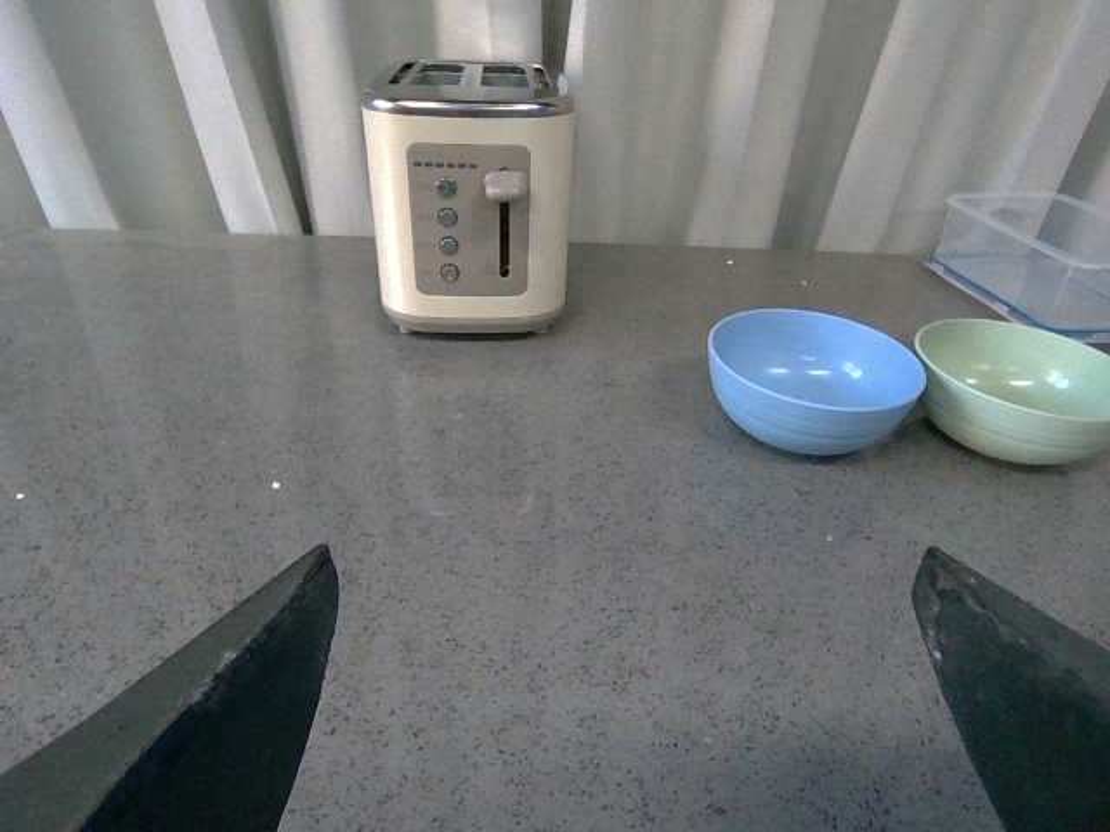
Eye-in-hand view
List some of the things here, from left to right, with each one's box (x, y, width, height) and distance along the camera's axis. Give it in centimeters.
1. cream toaster: [362, 59, 212, 274]; 47.1 cm
2. blue bowl: [708, 309, 218, 147]; 49.3 cm
3. light green bowl: [914, 319, 196, 146]; 48.6 cm
4. clear plastic container: [928, 192, 182, 151]; 61.4 cm

